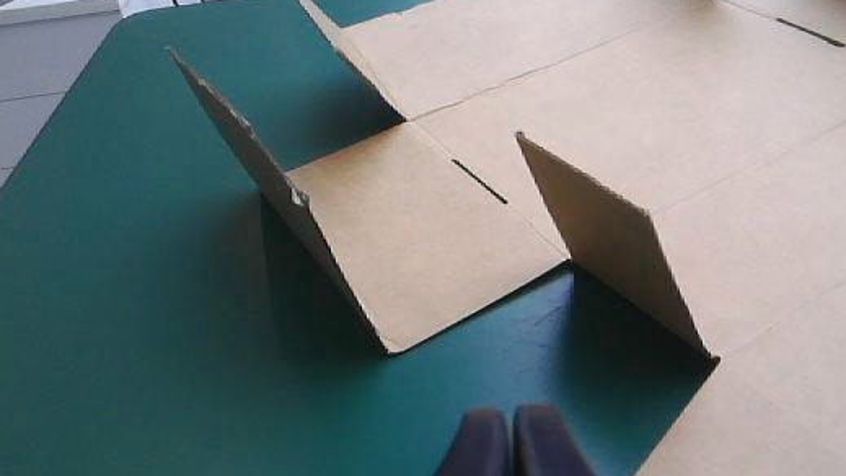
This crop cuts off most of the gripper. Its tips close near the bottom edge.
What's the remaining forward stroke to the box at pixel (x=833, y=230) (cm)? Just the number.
28.2
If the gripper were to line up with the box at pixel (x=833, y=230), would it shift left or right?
right
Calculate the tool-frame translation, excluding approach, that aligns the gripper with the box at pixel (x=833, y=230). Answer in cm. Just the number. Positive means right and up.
[16.7, -6.1]
